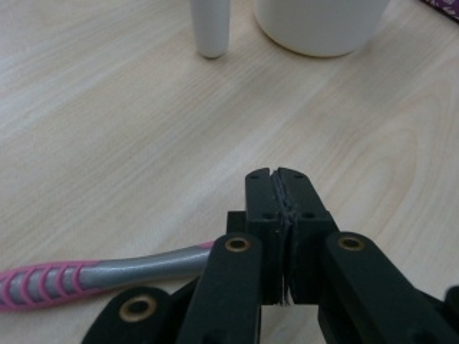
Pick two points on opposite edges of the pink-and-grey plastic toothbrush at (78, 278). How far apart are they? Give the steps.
Real size ≈ 1.2 cm
Edges: (76, 261), (82, 297)
Size in pixels = √((82 - 76)² + (297 - 261)²) = 36 px
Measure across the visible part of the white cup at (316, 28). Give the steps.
Real size ≈ 5.8 cm
Edges: (263, 28), (375, 28)
Size in pixels = 375 - 263 = 112 px
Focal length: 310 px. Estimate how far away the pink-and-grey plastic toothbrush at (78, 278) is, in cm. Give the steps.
Distance = focal length × real size / size in pixels = 310 × 1.2 / 36 = 10.3 cm
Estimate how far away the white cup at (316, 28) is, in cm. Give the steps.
Distance = focal length × real size / size in pixels = 310 × 5.8 / 112 = 16.1 cm
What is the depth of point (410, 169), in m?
0.138
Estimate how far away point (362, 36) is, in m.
0.161
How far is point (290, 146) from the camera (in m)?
0.138
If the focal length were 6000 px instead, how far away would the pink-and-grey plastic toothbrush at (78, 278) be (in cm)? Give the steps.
Distance = focal length × real size / size in pixels = 6000 × 1.2 / 36 = 200.0 cm
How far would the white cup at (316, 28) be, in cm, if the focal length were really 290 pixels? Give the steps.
Distance = focal length × real size / size in pixels = 290 × 5.8 / 112 = 15.0 cm
